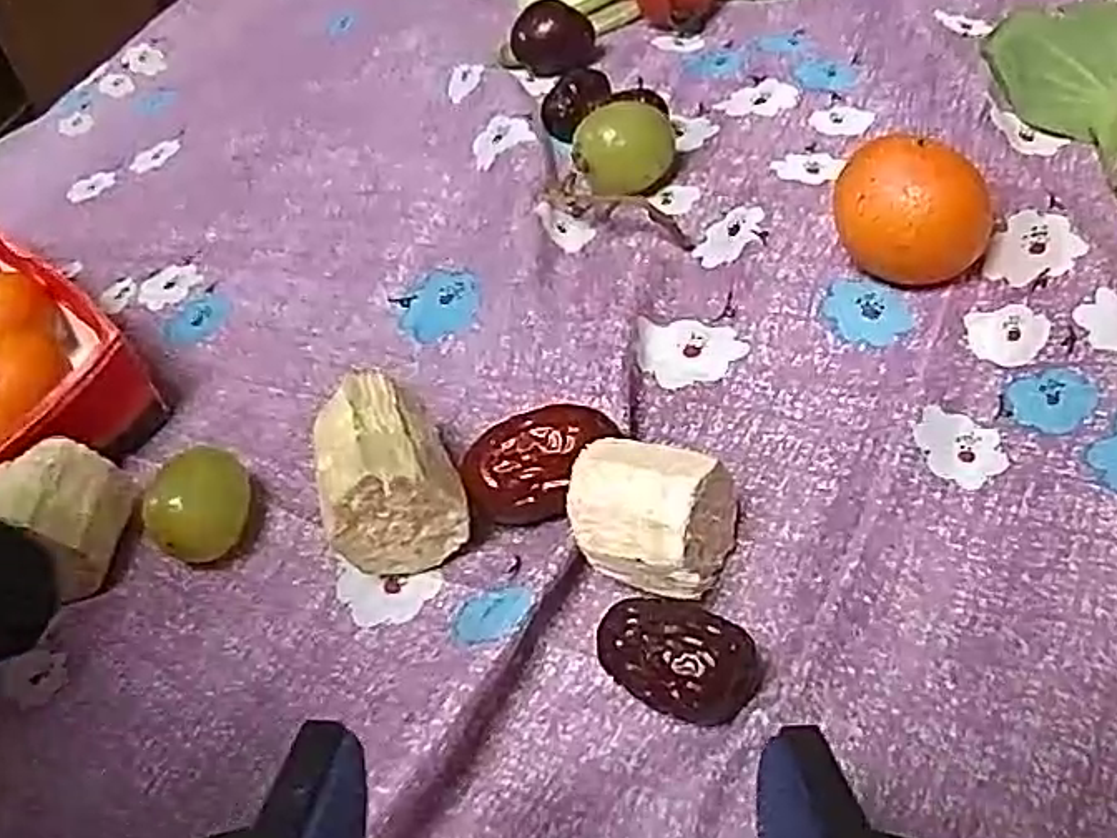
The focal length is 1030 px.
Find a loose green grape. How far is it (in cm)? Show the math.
Location: (198, 506)
Edges: (192, 565), (210, 445)
Span in the image = sqrt((210 - 192)^2 + (565 - 445)^2) = 121 px
Real span ≈ 2.7 cm
Depth = focal length * real span / span in the image = 1030 * 2.7 / 121 = 23.0 cm
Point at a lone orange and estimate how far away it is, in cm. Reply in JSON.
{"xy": [913, 210], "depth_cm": 20.6}
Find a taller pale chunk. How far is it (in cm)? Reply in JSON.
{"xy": [384, 473], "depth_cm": 18.5}
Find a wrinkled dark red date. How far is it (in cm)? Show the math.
Location: (675, 659)
Edges: (604, 616), (753, 701)
Span in the image = sqrt((753 - 604)^2 + (701 - 616)^2) = 172 px
Real span ≈ 2.8 cm
Depth = focal length * real span / span in the image = 1030 * 2.8 / 172 = 16.8 cm
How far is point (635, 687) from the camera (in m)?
0.165
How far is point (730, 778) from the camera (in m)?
0.158
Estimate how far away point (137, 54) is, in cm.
47.9
